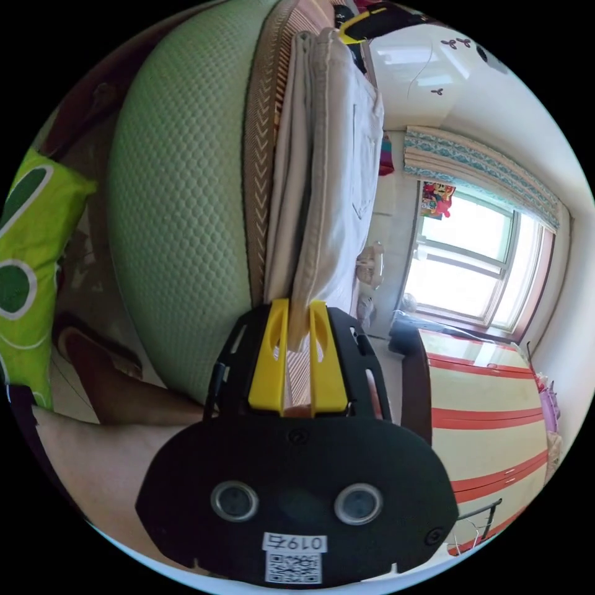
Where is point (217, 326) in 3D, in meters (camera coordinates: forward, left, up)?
(0.195, 0.099, -0.028)

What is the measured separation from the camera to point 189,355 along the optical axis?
0.677 ft

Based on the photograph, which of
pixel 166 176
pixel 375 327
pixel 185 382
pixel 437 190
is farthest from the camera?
pixel 375 327

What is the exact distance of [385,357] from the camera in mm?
3002

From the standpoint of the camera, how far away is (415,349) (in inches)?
91.29

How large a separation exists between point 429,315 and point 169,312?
4.007 meters

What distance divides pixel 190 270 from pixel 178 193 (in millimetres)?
78

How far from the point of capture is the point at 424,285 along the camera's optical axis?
2922 mm

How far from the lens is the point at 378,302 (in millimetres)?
3088

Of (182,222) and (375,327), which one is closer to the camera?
(182,222)

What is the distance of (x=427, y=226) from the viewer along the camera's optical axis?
2.427m

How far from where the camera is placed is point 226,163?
0.430 ft

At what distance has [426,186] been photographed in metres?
2.019

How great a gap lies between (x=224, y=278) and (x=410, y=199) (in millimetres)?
3136

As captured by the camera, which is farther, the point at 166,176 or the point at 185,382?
the point at 185,382

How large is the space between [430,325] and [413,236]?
156.8 centimetres

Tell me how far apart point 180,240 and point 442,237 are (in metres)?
3.719

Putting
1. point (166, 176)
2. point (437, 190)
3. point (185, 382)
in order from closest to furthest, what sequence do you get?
point (166, 176)
point (185, 382)
point (437, 190)

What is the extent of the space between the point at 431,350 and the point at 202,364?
2.628 metres

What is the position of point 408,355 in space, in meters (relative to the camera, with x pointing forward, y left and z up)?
(2.613, -1.890, -0.907)

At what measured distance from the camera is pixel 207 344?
0.201m

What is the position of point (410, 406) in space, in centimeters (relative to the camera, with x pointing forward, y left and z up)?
(170.1, -138.8, -130.2)
